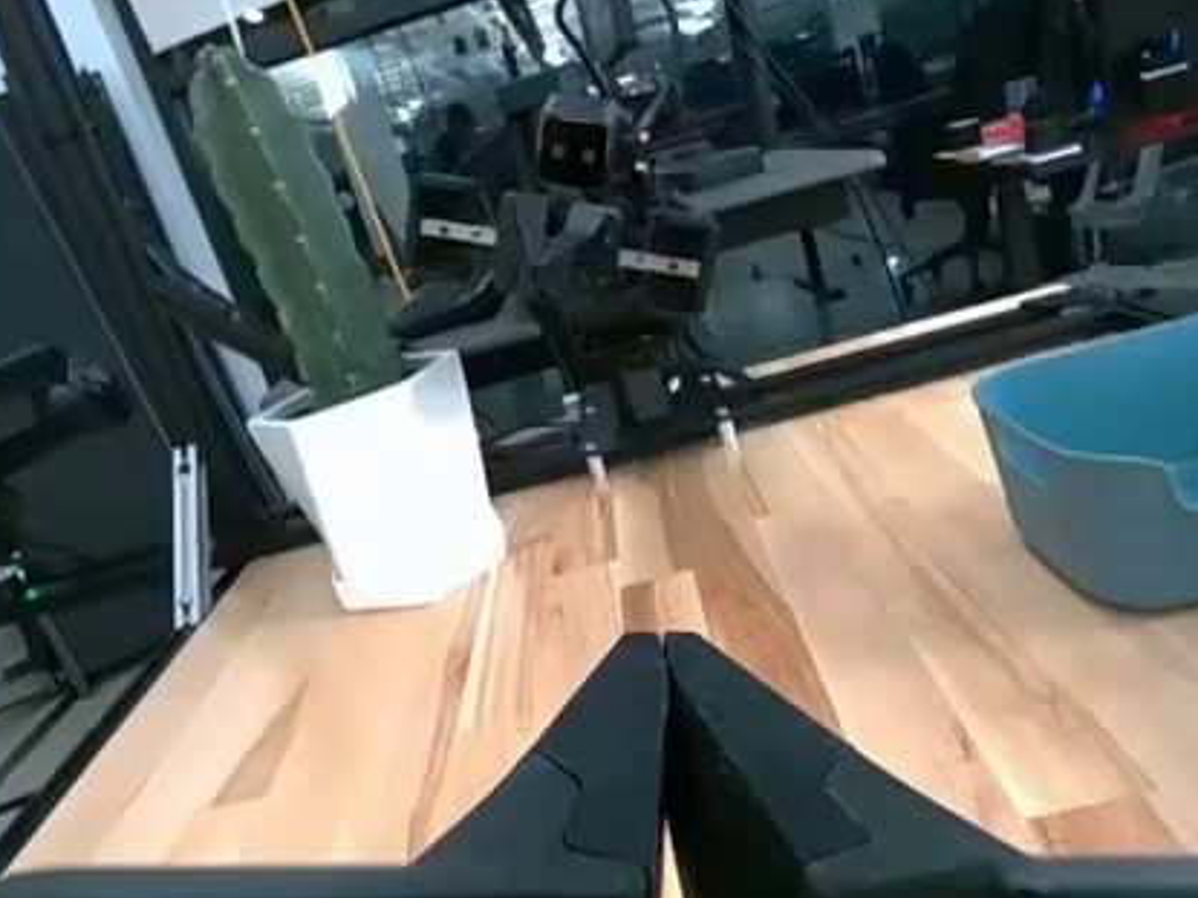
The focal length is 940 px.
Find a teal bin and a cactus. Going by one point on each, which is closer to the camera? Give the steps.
Teal bin: at (1150, 423), depth: about 48.1 cm
Cactus: at (269, 177), depth: about 56.1 cm
Comparison: 48.1 < 56.1
Closer to the camera: teal bin
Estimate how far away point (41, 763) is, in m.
0.552
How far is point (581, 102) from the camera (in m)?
0.569
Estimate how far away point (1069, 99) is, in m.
2.346
